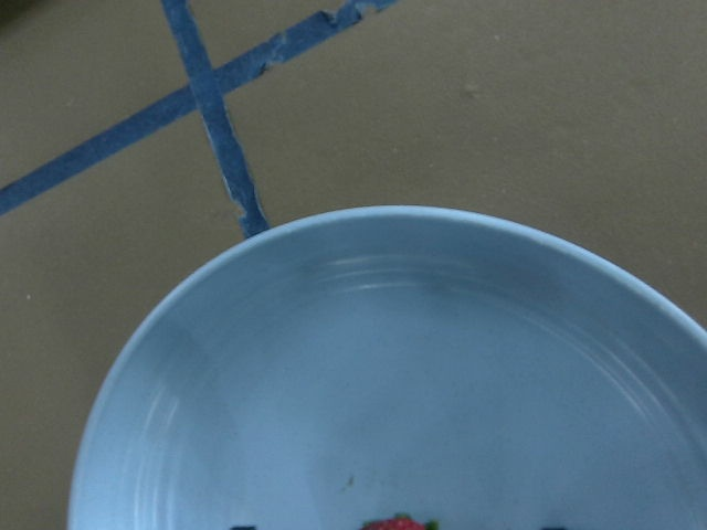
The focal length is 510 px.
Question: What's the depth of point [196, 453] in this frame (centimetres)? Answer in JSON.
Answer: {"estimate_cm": 16.5}

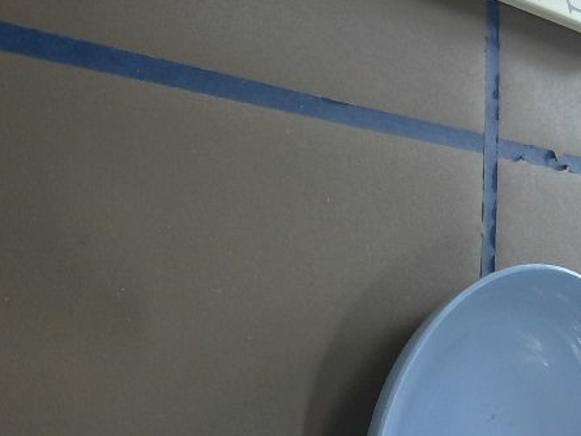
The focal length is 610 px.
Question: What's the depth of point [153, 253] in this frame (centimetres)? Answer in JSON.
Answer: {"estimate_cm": 22.5}

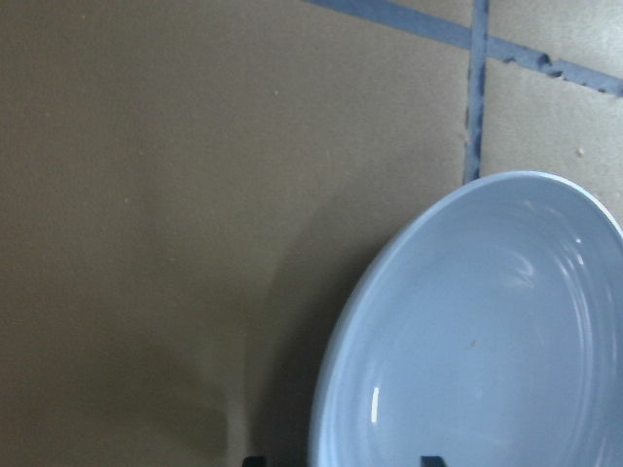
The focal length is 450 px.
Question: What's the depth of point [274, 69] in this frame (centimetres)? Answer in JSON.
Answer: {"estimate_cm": 15.9}

